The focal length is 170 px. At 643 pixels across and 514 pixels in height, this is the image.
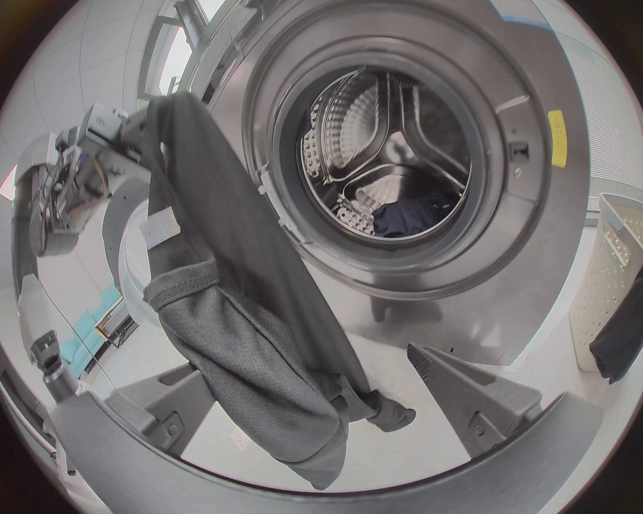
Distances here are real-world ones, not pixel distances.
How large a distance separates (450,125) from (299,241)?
1.499 ft

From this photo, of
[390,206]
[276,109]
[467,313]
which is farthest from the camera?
[390,206]

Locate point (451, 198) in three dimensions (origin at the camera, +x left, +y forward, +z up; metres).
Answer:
(-0.346, 0.388, 0.157)

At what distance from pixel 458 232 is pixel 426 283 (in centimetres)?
10.7

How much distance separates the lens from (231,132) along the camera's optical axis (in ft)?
0.902

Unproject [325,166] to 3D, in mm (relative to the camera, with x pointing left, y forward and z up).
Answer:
(-10, 554, 307)

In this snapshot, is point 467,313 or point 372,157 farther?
point 372,157

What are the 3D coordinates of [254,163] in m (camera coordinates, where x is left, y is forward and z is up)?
(0.135, 0.308, 0.186)

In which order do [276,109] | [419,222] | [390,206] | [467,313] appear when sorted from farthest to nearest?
1. [390,206]
2. [419,222]
3. [467,313]
4. [276,109]

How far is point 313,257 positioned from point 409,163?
0.350 meters

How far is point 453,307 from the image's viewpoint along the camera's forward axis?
0.806 feet

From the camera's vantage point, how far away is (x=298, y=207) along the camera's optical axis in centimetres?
32.8

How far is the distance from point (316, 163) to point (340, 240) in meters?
0.332

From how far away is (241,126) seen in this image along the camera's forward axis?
254 millimetres

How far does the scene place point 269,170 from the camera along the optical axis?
0.979 ft

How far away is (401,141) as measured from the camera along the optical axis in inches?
14.29

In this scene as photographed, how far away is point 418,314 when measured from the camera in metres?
0.303

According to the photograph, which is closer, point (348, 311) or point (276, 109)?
point (276, 109)

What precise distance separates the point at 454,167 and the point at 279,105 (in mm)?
420

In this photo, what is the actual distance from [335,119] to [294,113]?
0.293m

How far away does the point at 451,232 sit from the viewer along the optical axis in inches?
7.44

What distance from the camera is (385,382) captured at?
0.376 metres

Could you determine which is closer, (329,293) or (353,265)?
(353,265)
